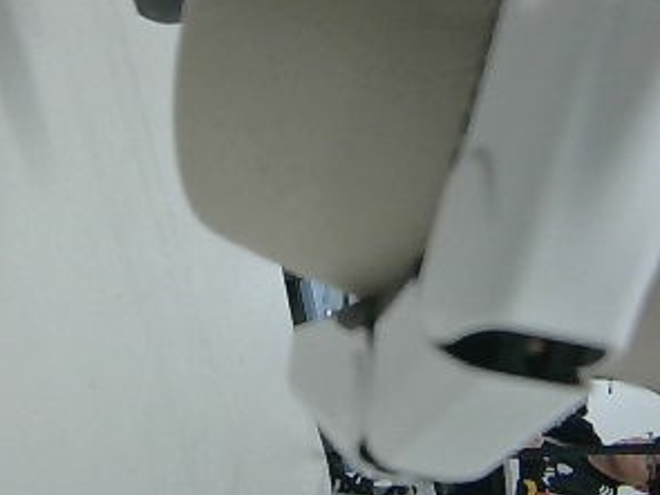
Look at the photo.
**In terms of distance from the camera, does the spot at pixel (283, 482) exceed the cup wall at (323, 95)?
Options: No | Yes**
Yes

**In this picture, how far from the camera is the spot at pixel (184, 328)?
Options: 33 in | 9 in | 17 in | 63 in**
17 in

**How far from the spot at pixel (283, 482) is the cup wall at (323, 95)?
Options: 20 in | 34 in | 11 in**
20 in

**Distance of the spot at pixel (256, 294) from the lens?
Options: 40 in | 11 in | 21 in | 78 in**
21 in

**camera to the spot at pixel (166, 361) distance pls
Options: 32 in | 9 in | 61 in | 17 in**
17 in

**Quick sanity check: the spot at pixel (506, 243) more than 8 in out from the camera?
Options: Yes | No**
No

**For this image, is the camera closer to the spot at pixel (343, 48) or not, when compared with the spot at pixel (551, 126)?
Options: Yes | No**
No

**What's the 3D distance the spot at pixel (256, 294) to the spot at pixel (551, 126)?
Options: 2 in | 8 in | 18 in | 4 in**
18 in

